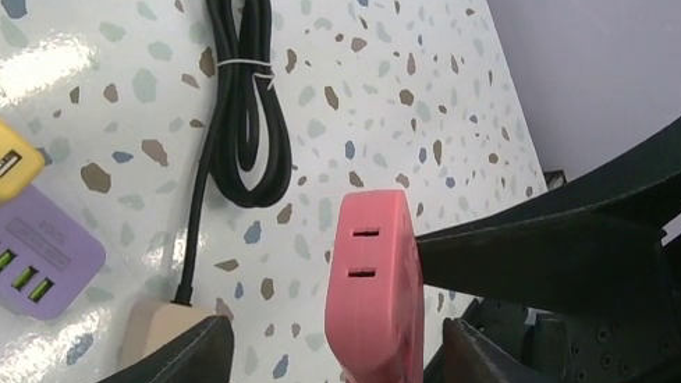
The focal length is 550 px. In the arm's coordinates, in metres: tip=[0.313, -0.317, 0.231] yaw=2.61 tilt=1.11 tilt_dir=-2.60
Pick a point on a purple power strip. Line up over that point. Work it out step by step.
Purple power strip: at (48, 244)
Going straight down, the gripper lands at: (335, 325)
Offset right in the image ≈ -0.023 m
Offset up in the image ≈ 0.027 m
Image right, in the arm's axes = (cos(yaw), sin(yaw)) = (cos(2.61), sin(2.61)) = (-0.862, 0.507)
Image up, in the arm's axes = (-sin(yaw), cos(yaw)) = (-0.507, -0.862)
Move = offset right * image right + offset up * image up = -0.023 * (-0.862, 0.507) + 0.027 * (-0.507, -0.862) = (0.006, -0.035) m
Goal = tip + move = (0.313, -0.317) + (0.006, -0.035) = (0.319, -0.352) m
Length of the move = sqrt(0.006^2 + (-0.035)^2) = 0.036 m
Lined up before moving (within 0.02 m)? 0.036 >= 0.02, so no
